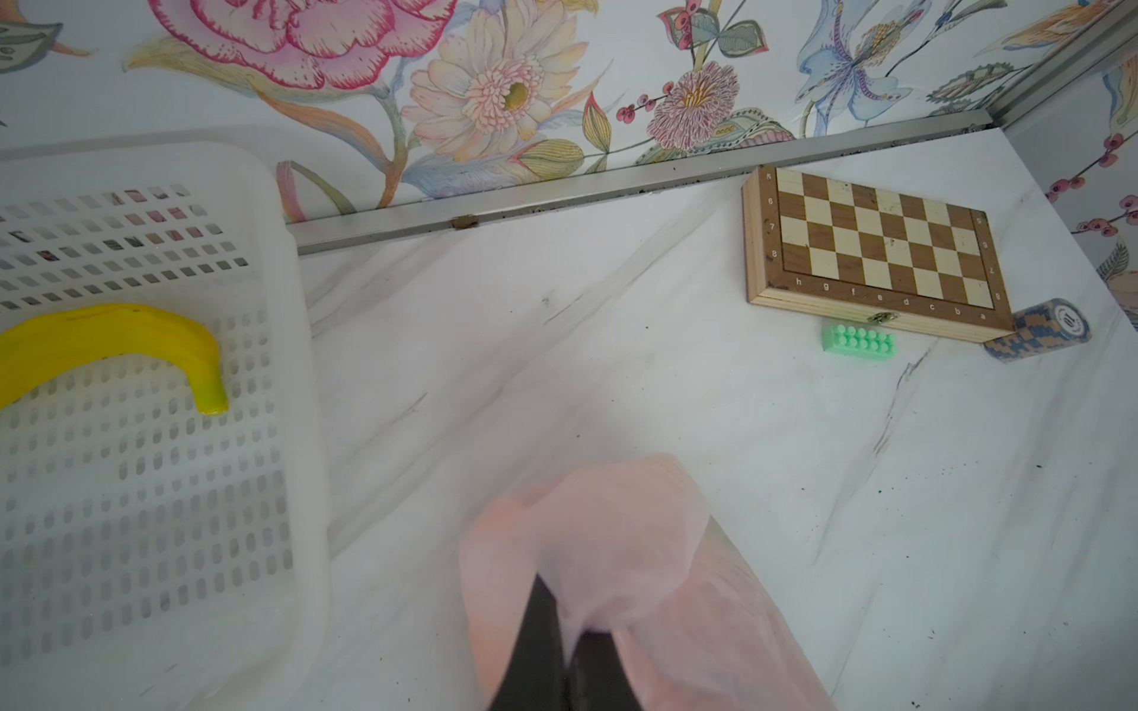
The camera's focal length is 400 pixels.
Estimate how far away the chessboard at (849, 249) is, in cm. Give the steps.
Physical size ≈ 24.5 cm
Opposite edges: (745, 232), (1001, 276)
Apparent size = √((1001 - 745)² + (276 - 232)²) = 260 px
Distance = focal length × physical size / apparent size = 400 × 24.5 / 260 = 37.7 cm
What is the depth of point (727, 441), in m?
0.32
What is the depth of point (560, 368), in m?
0.32
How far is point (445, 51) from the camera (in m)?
0.26
